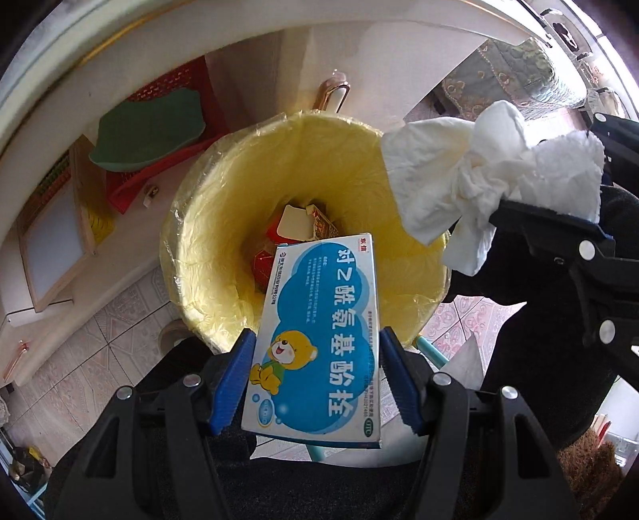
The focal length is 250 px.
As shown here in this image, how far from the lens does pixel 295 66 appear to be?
0.476 feet

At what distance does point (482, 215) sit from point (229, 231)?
0.916 ft

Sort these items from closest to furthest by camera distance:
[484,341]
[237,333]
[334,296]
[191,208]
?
1. [334,296]
2. [191,208]
3. [237,333]
4. [484,341]

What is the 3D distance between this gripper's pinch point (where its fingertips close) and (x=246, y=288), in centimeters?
21.5

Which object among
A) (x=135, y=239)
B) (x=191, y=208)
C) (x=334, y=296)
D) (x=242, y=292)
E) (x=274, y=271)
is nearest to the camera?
(x=334, y=296)

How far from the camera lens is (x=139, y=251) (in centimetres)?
34.1

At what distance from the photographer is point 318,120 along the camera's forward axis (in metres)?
0.19

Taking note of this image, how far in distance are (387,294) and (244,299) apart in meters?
0.17

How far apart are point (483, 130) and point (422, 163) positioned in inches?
1.16

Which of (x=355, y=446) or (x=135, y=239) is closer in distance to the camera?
(x=355, y=446)

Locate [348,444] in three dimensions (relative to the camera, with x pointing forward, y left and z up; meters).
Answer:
(0.076, -0.012, -0.067)

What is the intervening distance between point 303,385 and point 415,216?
3.25 inches

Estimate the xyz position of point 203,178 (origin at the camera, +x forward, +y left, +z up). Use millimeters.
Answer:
(173, 91, 73)

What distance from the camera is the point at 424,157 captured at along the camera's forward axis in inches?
3.23

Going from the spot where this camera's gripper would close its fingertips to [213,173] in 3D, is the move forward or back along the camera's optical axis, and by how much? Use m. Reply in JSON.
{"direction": "forward", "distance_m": 0.046}

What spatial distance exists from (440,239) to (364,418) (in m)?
0.19

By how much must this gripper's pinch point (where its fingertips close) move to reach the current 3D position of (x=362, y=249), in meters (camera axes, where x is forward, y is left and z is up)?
(0.001, -0.025, 0.045)

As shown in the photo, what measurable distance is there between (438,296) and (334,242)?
0.458 feet

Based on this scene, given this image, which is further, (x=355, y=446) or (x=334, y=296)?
(x=334, y=296)

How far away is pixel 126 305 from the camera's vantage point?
1.380 feet

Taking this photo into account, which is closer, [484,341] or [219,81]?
[219,81]

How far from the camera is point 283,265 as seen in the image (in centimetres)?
14.3

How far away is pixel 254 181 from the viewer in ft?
0.83

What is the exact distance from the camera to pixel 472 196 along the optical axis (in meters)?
0.07

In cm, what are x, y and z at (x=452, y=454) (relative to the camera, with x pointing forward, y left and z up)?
(4.3, -3.6, -4.8)

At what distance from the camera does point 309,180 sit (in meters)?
0.33

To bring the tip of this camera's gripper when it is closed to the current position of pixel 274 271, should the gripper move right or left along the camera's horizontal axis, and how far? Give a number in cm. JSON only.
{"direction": "left", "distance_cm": 2.5}
